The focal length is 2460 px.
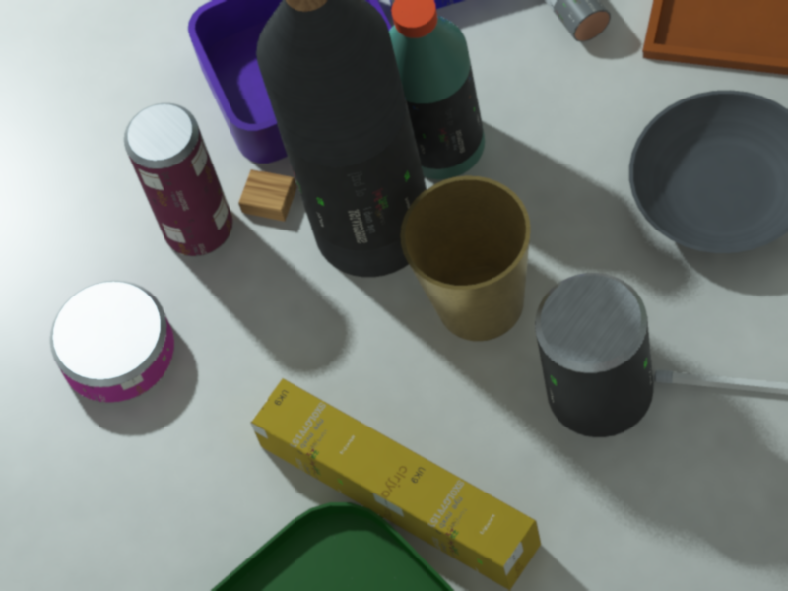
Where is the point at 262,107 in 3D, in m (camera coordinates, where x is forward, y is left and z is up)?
(1.855, 0.099, 0.142)

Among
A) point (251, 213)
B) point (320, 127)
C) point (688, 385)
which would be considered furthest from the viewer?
point (251, 213)

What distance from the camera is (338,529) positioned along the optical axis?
1.683m

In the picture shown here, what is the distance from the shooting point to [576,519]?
1.666 m

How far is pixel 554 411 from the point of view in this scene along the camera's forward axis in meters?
1.693

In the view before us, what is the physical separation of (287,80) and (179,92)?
0.319 m

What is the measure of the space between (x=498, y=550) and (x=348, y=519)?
0.122m

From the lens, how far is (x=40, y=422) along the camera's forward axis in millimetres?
1757

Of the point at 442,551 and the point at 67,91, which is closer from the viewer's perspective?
the point at 442,551

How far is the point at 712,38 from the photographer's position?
1.831m

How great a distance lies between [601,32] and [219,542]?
48.5 cm

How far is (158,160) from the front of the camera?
5.539ft

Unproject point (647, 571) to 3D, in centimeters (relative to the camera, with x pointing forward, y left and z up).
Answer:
(164.2, -17.0, -18.5)

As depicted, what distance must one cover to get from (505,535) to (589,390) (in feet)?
0.362

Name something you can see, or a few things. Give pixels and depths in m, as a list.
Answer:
- block [267,195]: 1.802 m

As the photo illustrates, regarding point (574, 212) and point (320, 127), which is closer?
point (320, 127)

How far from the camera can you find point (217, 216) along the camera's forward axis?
1772 mm

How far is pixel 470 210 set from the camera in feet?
5.619
